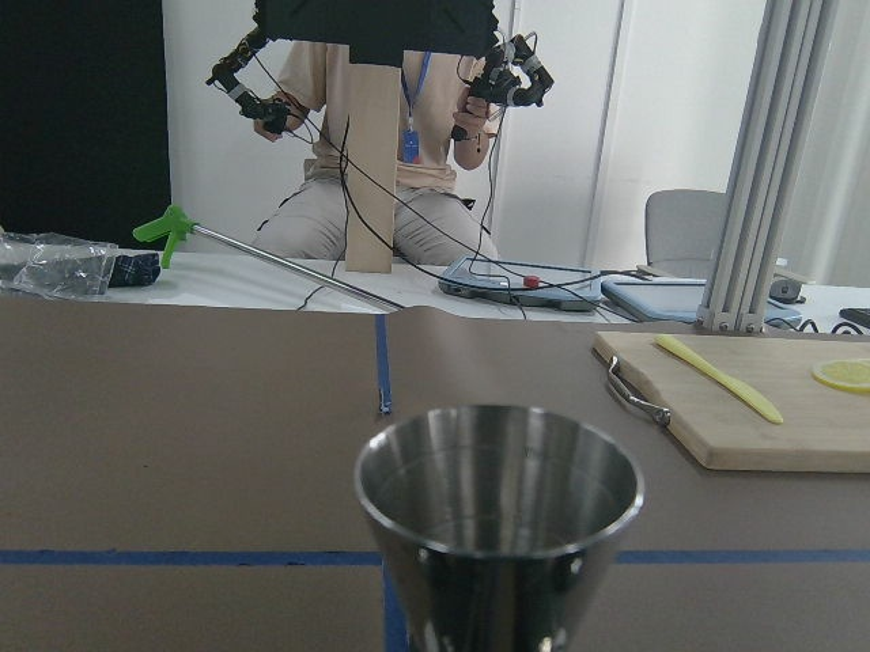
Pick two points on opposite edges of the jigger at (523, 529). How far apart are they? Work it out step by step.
True span ≈ 7.6 cm
Opposite edges: (371, 529), (623, 529)
Span in the image = 623 - 371 = 252 px
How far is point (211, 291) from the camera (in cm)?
107.3
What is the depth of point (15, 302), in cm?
63.8
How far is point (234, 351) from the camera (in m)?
0.56
